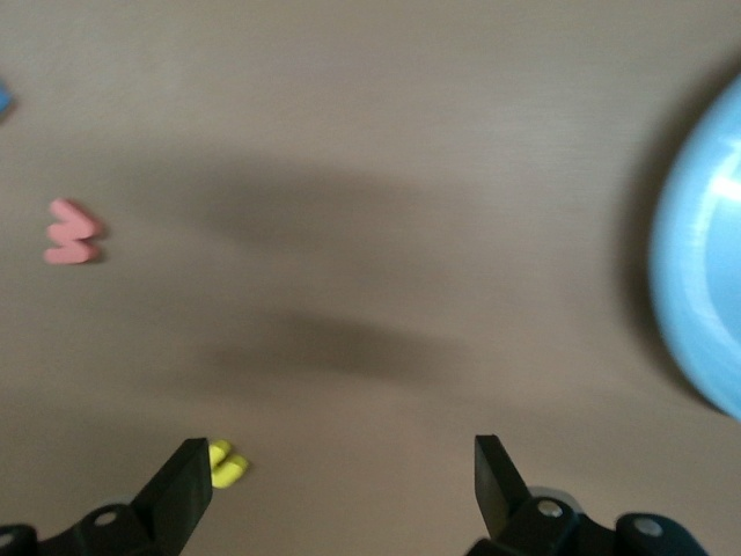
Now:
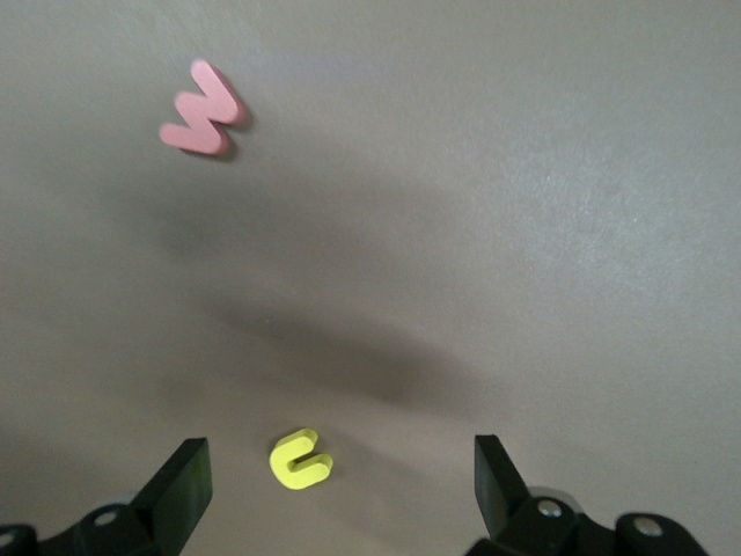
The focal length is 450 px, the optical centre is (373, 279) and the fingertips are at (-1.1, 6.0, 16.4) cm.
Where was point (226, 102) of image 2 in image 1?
[82, 224]
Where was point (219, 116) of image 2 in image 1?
[80, 235]
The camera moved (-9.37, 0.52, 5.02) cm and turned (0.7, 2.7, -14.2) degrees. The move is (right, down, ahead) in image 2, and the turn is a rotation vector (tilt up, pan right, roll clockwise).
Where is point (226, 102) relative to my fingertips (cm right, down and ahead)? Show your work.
Match in image 1: (82, 224)
Lens distortion: small
Without the rotation = (82, 224) rotated by (-0.7, -2.7, 14.2) degrees = (75, 154)
Disparity in x = 75 - 226 = -151 px
Pixels from centre = 75 - 373 = -298 px
Depth = (focal length * move right - pixels from centre * move ahead) / disparity = (450 * (-9.37) - (-298) * 5.02) / (-151) = (-4216.5 - (-1495.96)) / (-151) = -2720.54 / (-151) = 18.0 cm
Right of the camera = (x - centre x) * depth / focal length = (226 - 373) * 18.0 / 450 = -5.9 cm
Down from the camera = (y - centre y) * depth / focal length = (102 - 279) * 18.0 / 450 = -7.1 cm
Offset = (right, down, depth) - fingertips = (-5.9, -7.1, 18.0) - (-1.1, 6.0, 16.4) = (-4.8, -13.1, 1.6) cm
Is that point where the fingertips would close? no
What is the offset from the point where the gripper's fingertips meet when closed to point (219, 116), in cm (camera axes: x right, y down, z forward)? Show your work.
Match in image 1: (80, 235)
Lens distortion: small
Without the rotation = (80, 235) rotated by (-0.7, -2.7, 14.2) degrees = (70, 164)
Disparity in x = 70 - 219 = -149 px
Pixels from centre = 70 - 373 = -303 px
Depth = (focal length * move right - pixels from centre * move ahead) / disparity = (450 * (-9.37) - (-303) * 5.02) / (-149) = (-4216.5 - (-1521.06)) / (-149) = -2695.44 / (-149) = 18.1 cm
Right of the camera = (x - centre x) * depth / focal length = (219 - 373) * 18.1 / 450 = -6.2 cm
Down from the camera = (y - centre y) * depth / focal length = (116 - 279) * 18.1 / 450 = -6.6 cm
Offset = (right, down, depth) - fingertips = (-6.2, -6.6, 18.1) - (-1.1, 6.0, 16.4) = (-5.1, -12.6, 1.7) cm
Is that point where the fingertips would close? no
